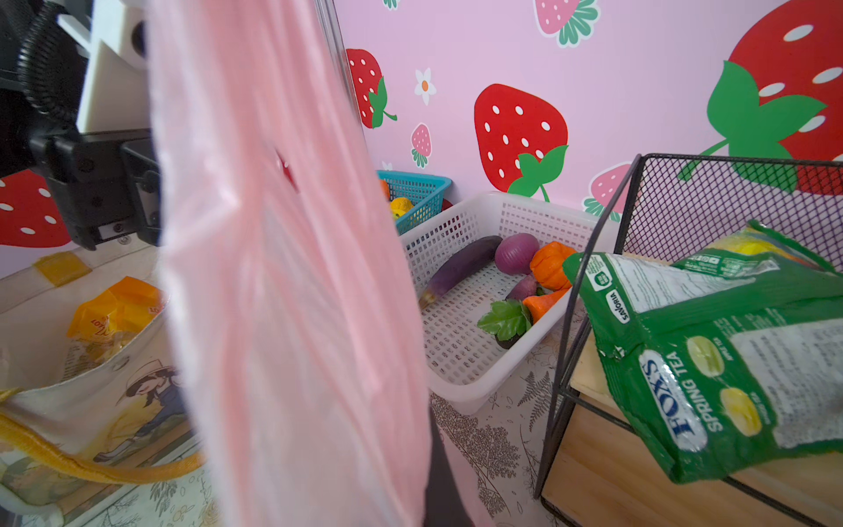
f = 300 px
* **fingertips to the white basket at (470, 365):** 0.315 meters
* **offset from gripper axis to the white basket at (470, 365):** right: 0.074 meters, down: 0.208 meters
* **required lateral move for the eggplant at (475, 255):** right
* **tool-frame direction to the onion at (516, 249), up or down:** down
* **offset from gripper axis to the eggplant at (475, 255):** right: 0.109 meters, down: 0.144 meters
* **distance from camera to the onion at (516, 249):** 0.474 meters
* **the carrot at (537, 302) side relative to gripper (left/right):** right
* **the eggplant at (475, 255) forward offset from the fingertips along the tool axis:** 0.399 meters
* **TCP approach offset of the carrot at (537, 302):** 0.241 meters
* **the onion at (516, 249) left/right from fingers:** right: 0.166 meters
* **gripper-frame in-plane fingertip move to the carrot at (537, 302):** right: 0.154 meters, down: 0.127 meters
